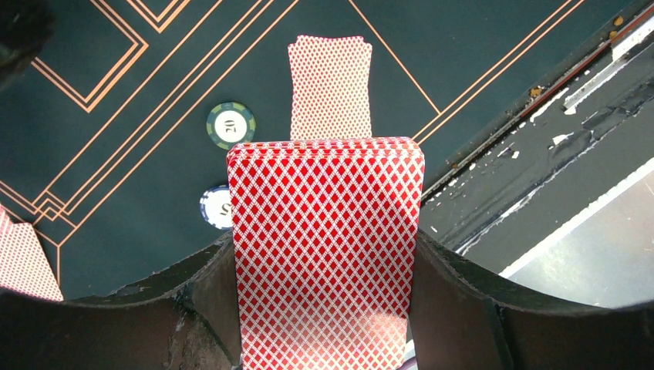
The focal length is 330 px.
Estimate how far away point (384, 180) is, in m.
0.108
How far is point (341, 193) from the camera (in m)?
0.107
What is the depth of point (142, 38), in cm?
26.4
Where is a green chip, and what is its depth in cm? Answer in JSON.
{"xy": [230, 121], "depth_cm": 28.1}
